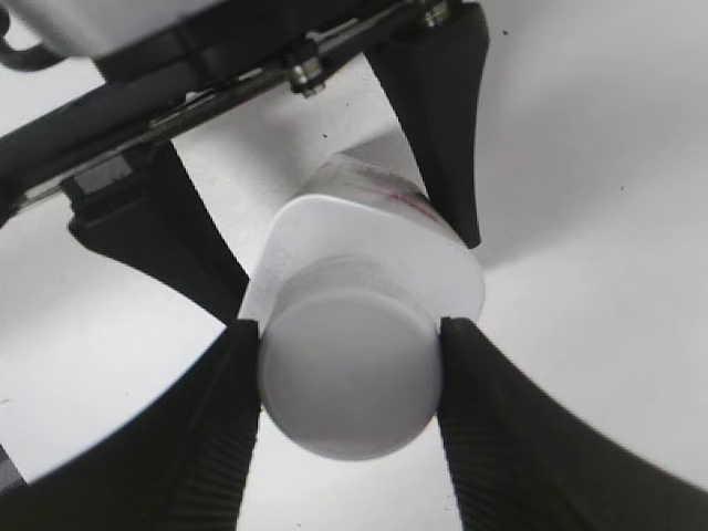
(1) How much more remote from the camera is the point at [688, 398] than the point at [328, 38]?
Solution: 10.1 cm
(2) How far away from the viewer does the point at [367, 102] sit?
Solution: 21.7 cm
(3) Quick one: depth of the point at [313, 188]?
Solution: 14.3 cm
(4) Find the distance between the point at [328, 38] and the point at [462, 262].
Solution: 6.4 cm
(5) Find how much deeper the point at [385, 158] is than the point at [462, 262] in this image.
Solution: 8.5 cm
